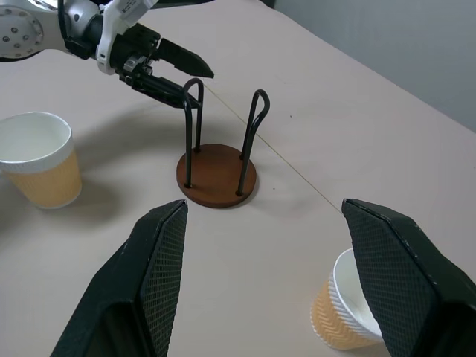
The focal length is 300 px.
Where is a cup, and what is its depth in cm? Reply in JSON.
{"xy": [39, 160], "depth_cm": 26.5}
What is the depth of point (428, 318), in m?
0.06
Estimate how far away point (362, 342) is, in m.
0.23
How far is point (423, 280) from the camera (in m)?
0.06
